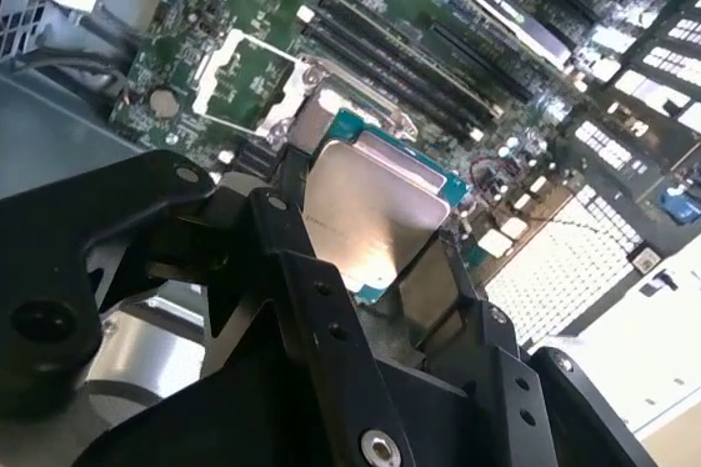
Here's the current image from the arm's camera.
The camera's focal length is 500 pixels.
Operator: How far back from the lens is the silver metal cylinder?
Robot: 42.6 cm
